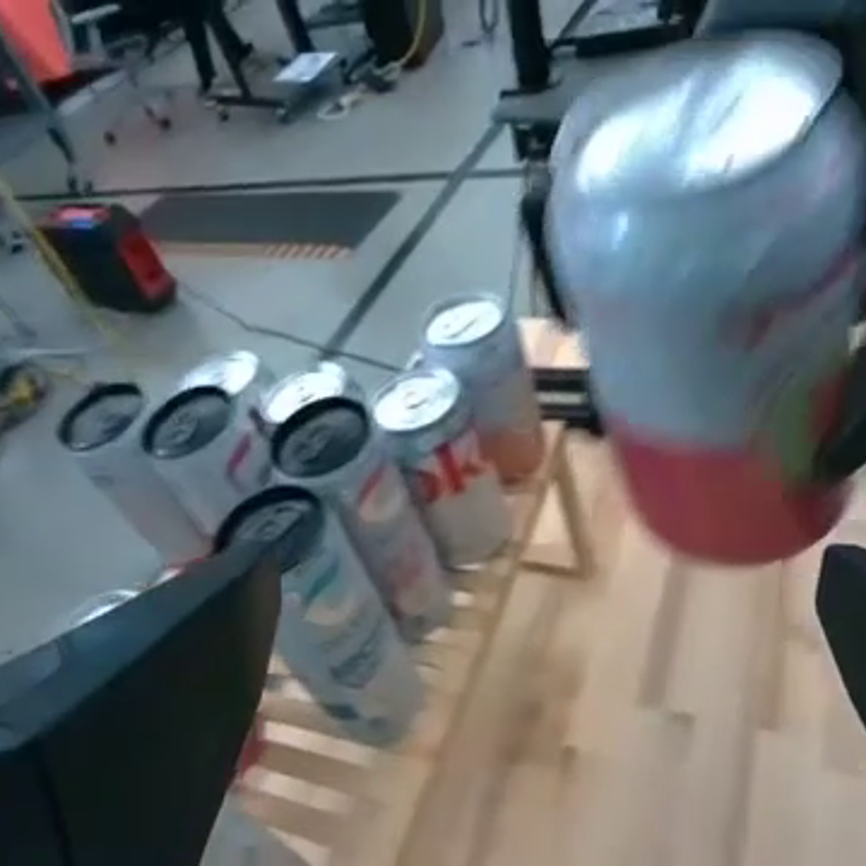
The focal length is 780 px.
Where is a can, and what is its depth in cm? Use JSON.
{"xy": [727, 289], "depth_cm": 14.5}
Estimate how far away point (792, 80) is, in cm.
14.7
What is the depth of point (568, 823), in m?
0.537
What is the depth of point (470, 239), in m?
2.788
